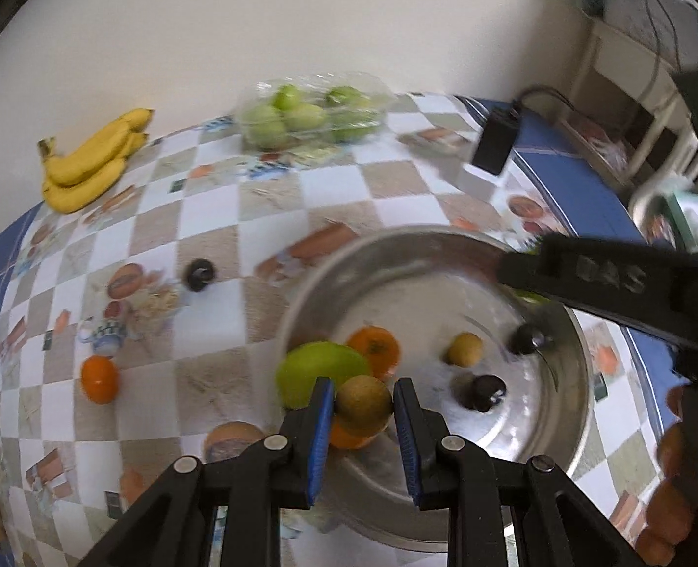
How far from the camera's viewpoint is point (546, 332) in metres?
0.210

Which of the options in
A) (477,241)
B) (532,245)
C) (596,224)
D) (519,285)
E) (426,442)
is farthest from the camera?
(596,224)

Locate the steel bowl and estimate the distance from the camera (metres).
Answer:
(403,254), 0.236 metres

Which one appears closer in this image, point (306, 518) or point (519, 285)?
point (519, 285)

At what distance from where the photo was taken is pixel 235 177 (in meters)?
0.309

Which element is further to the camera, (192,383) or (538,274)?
(192,383)

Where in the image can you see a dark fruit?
[199, 273]

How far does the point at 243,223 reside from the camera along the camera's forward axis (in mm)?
273

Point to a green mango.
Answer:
[317,370]

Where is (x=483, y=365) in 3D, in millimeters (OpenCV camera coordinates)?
(102, 61, 208)

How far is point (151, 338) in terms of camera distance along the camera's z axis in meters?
0.215

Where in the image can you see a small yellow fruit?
(464, 349)

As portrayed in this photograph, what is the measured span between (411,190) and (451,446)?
0.276 meters

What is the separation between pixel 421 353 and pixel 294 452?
6.25 inches

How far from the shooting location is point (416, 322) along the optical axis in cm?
22.5

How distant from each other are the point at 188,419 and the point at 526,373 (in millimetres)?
264

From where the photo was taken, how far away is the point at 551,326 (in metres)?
0.206

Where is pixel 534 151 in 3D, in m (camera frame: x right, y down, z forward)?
(0.283, -0.212, 0.371)

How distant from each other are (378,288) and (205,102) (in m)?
0.403

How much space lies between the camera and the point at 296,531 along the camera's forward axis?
0.146 meters

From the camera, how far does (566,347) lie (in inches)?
7.55

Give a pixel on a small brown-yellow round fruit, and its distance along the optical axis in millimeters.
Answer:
[363,398], 109 millimeters
